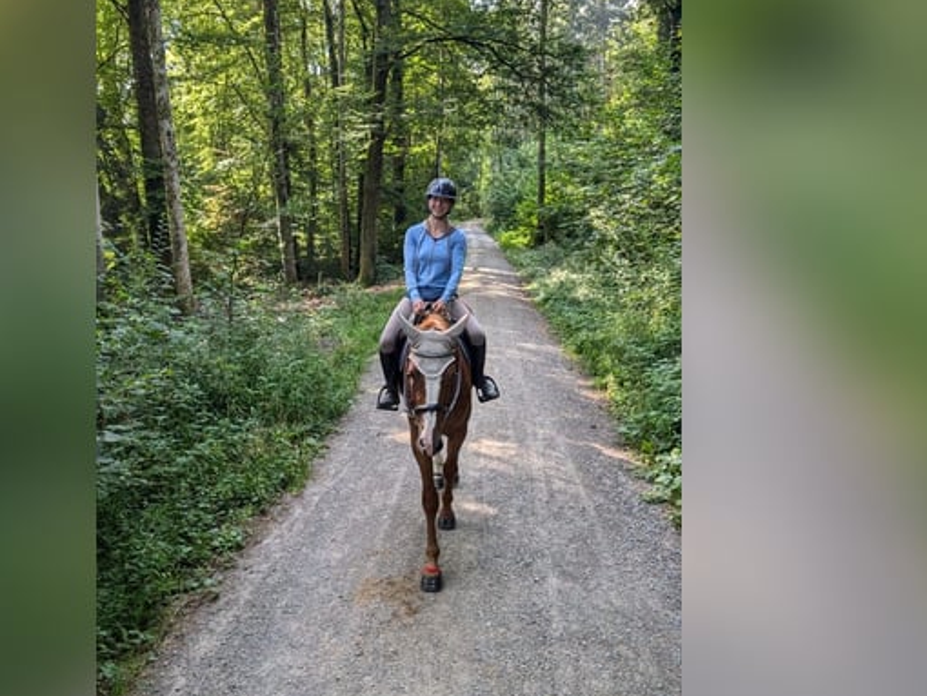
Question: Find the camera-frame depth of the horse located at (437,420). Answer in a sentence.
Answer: Along the camera's viewing axis, the horse located at (437,420) is 455.5 centimeters out.

